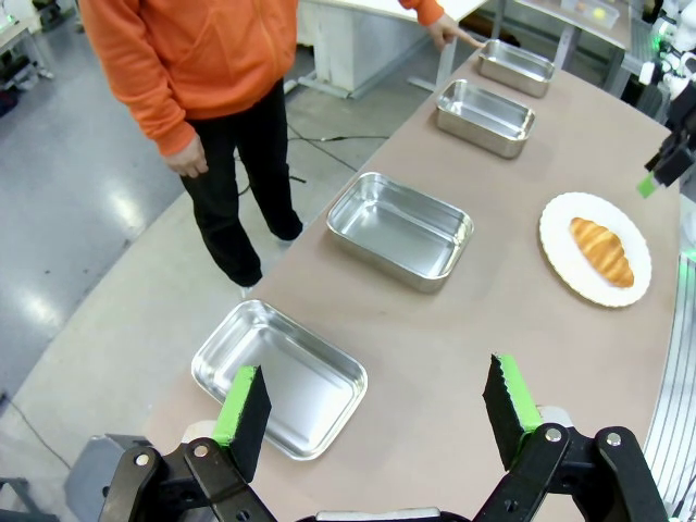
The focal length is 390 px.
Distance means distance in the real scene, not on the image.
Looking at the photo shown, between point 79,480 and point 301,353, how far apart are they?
818 mm

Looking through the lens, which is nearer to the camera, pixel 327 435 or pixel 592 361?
pixel 327 435

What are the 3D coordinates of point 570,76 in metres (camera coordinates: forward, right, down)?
(0.859, 0.600, -0.513)

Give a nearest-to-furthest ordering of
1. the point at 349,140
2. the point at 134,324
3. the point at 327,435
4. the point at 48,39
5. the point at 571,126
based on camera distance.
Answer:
the point at 327,435 < the point at 571,126 < the point at 134,324 < the point at 349,140 < the point at 48,39

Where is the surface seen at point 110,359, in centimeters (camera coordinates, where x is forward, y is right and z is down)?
(141.2, -99.3, 38.7)

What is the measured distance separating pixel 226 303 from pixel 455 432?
4.180ft

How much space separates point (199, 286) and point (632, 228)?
152.8cm

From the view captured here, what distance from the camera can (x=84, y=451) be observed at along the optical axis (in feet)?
2.580

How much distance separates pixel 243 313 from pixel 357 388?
0.163 metres

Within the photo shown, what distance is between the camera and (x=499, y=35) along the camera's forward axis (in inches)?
97.72

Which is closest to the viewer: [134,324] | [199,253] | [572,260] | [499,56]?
[572,260]

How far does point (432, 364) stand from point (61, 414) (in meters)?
1.618

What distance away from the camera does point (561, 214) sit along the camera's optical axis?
0.589 metres

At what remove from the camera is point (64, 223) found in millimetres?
1787

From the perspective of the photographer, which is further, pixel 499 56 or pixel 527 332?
pixel 499 56

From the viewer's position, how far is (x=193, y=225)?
5.742ft

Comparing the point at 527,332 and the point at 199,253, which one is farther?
the point at 199,253

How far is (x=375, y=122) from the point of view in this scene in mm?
2073

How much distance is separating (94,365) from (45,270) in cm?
69.0

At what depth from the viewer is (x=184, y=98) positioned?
703 millimetres

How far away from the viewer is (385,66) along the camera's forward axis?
229.7cm

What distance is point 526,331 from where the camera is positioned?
499 millimetres

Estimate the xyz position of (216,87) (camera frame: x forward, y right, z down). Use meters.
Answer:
(0.718, -0.267, -0.366)
